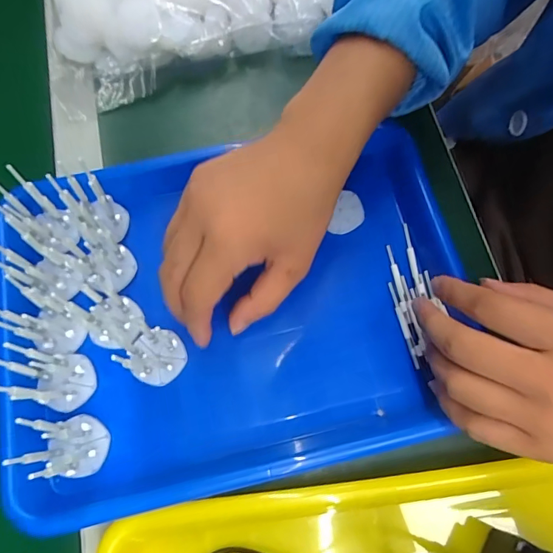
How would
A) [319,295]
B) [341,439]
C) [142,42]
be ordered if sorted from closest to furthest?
[341,439] < [319,295] < [142,42]

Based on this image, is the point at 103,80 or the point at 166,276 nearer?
the point at 166,276

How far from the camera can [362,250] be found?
34.6 cm

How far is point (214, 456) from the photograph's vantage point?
29.2 cm

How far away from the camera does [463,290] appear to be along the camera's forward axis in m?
0.269

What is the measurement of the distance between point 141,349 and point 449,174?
13.14 inches

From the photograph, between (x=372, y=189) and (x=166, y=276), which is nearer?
(x=166, y=276)

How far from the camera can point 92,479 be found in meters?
0.280

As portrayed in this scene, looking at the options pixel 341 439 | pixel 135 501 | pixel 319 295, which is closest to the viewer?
pixel 135 501

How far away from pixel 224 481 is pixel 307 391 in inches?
3.40

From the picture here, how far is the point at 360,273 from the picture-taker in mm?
340

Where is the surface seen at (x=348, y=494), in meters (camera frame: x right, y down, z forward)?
(0.045, 0.138, 0.268)

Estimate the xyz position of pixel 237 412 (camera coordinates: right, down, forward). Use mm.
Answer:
(-28, 99, 311)

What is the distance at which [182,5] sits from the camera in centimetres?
37.8

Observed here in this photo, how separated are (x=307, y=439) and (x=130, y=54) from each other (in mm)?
349

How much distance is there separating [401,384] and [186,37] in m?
0.338

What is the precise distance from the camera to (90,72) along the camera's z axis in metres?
0.381

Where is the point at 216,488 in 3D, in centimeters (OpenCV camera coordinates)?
(-3.7, 13.3, 26.6)

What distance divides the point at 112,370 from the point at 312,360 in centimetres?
14.9

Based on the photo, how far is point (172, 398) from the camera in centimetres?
31.5

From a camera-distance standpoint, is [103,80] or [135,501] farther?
[103,80]

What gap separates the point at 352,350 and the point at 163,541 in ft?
0.591

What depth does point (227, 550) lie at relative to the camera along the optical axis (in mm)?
276
